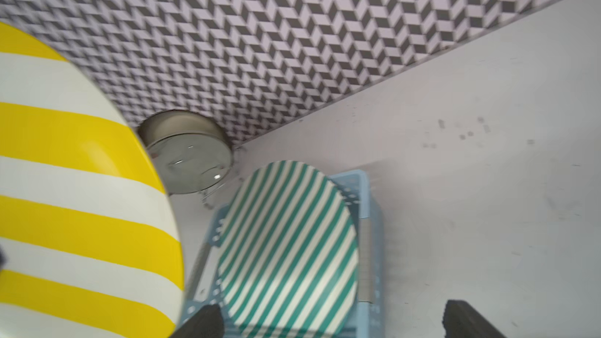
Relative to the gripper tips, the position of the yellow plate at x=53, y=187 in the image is higher.
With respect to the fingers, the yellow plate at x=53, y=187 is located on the left.
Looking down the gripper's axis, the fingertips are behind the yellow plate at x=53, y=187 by 75mm.
